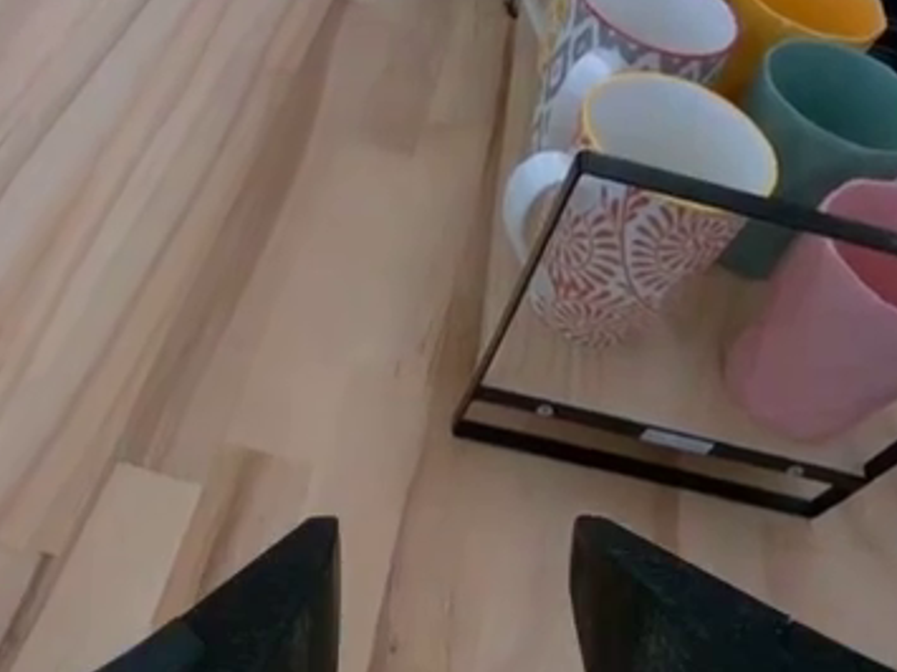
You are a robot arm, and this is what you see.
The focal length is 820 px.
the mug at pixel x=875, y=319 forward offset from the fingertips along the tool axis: 22.4 cm
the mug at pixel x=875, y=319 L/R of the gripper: Right
